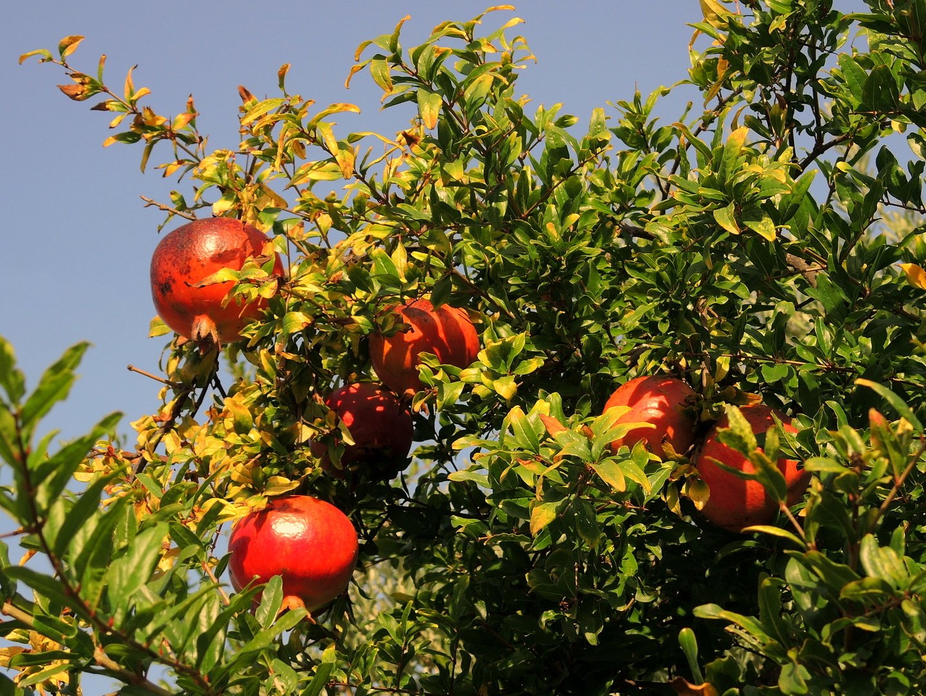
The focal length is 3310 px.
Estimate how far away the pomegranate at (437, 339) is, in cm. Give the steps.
Opposite edges: (373, 368), (470, 319)
Actual span ~ 7.5 cm
Span in the image = sqrt((470 - 373)**2 + (368 - 319)**2) = 109 px
Depth = focal length * actual span / span in the image = 3310 * 7.5 / 109 = 227.8 cm
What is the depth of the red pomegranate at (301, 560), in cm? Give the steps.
Opposite edges: (227, 547), (358, 547)
Actual span ~ 8.8 cm
Span in the image = 358 - 227 = 131 px
Depth = focal length * actual span / span in the image = 3310 * 8.8 / 131 = 222.4 cm
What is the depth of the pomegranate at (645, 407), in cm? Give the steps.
Opposite edges: (603, 412), (684, 412)
Actual span ~ 5.3 cm
Span in the image = 684 - 603 = 81 px
Depth = focal length * actual span / span in the image = 3310 * 5.3 / 81 = 216.6 cm
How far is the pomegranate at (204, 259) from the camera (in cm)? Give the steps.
Opposite edges: (214, 217), (215, 342)
Actual span ~ 8.6 cm
Span in the image = sqrt((215 - 214)**2 + (342 - 217)**2) = 125 px
Depth = focal length * actual span / span in the image = 3310 * 8.6 / 125 = 227.7 cm
